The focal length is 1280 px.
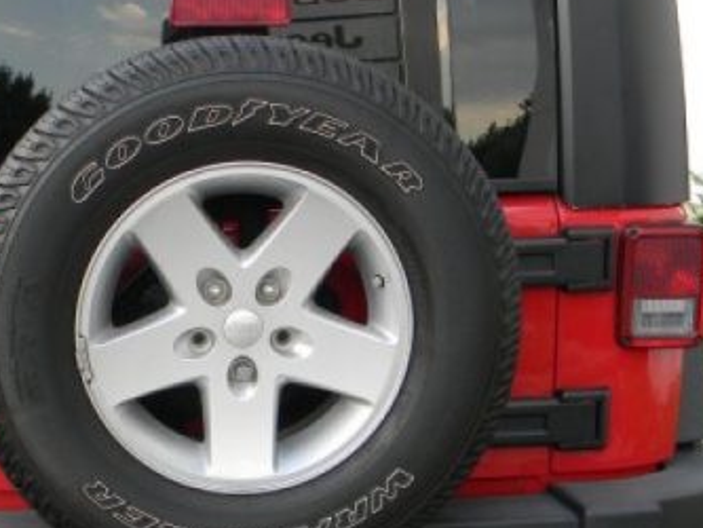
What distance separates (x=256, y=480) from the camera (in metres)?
2.34

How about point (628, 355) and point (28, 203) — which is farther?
point (628, 355)

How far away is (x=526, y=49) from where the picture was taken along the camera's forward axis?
2.73m

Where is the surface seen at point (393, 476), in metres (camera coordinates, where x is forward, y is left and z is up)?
(2.34, -0.08, -0.38)

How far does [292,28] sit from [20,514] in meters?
1.12

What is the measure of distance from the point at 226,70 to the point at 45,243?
0.44 metres

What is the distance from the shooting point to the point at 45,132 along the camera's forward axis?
2.22 m

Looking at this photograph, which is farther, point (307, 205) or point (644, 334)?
point (644, 334)

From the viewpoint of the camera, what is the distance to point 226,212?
98.5 inches

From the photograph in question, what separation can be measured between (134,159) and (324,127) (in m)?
0.33

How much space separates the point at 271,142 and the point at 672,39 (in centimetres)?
104

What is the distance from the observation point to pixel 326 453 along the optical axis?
7.82 feet

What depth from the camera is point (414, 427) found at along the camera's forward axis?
2.35 m

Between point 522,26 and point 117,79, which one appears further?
point 522,26

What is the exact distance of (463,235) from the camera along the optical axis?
7.64 feet

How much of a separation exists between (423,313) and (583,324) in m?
0.52

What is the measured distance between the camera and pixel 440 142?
2337 mm

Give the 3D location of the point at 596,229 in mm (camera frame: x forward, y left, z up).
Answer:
(2716, -491, 68)

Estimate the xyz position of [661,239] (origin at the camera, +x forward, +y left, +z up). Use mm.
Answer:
(2744, -626, 47)

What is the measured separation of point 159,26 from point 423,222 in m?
0.70

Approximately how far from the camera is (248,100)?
2231mm
